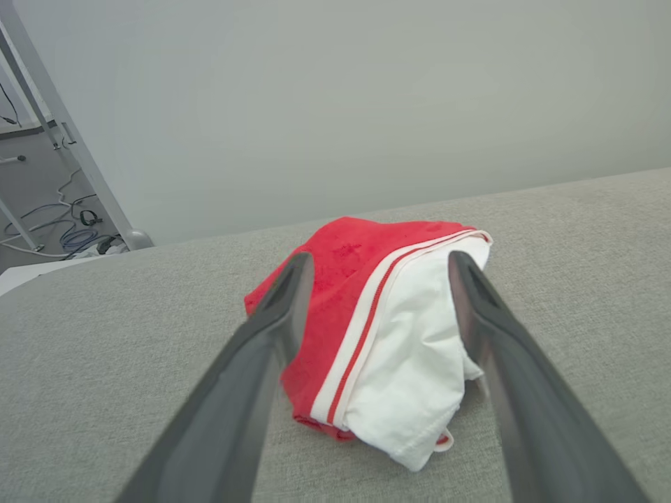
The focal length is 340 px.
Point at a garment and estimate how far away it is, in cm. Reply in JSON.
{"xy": [378, 371], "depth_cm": 16.7}
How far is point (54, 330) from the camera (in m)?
0.28
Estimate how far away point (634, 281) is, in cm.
26.8
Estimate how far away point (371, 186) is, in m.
0.61
